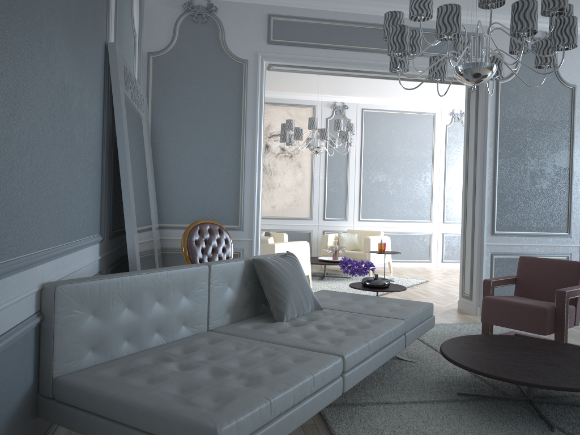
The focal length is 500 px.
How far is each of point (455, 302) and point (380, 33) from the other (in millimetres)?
2815

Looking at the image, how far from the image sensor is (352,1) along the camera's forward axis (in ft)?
14.2

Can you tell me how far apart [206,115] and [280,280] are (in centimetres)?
206

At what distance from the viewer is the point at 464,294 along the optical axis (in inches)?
189

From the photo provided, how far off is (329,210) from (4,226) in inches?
271

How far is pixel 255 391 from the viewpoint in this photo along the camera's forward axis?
1.59m

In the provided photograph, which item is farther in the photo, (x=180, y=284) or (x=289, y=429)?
(x=180, y=284)

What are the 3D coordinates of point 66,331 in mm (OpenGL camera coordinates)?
(-759, -415, -1705)

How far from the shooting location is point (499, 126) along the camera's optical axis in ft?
15.2

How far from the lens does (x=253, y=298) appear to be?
2.67 m

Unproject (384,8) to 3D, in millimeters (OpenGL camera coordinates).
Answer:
(829, 1758, -4415)

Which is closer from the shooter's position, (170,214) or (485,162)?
(170,214)

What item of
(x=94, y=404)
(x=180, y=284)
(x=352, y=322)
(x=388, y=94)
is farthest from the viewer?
(x=388, y=94)

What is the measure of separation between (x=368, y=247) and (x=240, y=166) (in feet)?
10.8

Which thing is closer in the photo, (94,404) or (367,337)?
(94,404)

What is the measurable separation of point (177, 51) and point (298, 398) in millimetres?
3279

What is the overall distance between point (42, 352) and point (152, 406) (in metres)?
0.50

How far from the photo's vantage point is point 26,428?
1.60 meters

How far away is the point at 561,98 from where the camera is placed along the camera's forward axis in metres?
4.73

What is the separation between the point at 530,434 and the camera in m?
2.15

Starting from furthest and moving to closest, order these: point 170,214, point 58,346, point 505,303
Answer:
1. point 170,214
2. point 505,303
3. point 58,346

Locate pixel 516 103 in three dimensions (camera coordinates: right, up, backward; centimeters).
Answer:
(210, 98, -466)

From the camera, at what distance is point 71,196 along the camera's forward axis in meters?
2.05
